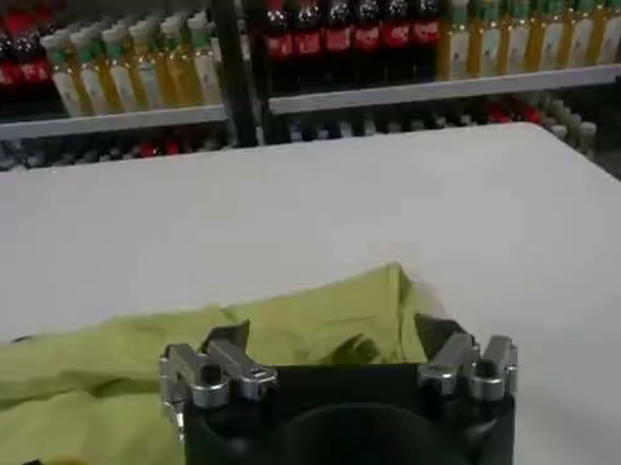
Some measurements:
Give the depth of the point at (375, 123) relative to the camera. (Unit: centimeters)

124.2 cm

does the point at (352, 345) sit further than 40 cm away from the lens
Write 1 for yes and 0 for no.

0

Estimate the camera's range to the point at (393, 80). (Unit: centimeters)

105.8 cm

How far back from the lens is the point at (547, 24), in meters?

0.965 m

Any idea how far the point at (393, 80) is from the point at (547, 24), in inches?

14.6 in

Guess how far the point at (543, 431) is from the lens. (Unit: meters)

0.223 m

